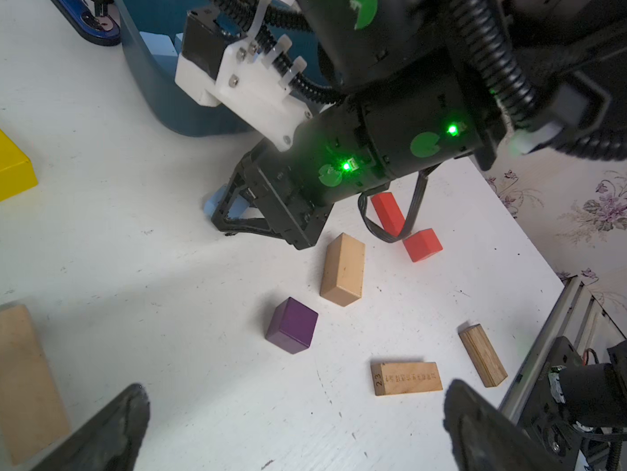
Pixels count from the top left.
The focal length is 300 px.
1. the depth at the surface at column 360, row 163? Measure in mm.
It's about 164 mm away.
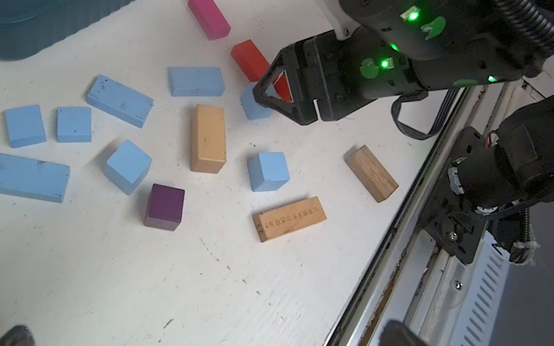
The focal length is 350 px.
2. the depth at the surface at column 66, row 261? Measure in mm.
It's about 267 mm away.
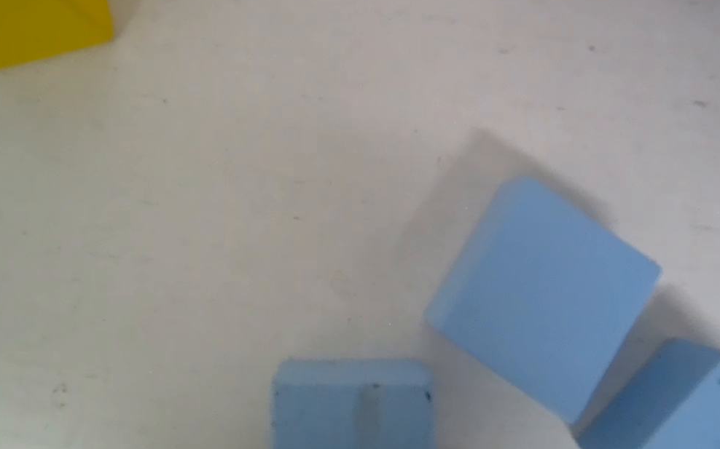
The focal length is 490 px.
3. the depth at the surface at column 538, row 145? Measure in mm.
It's about 99 mm away.
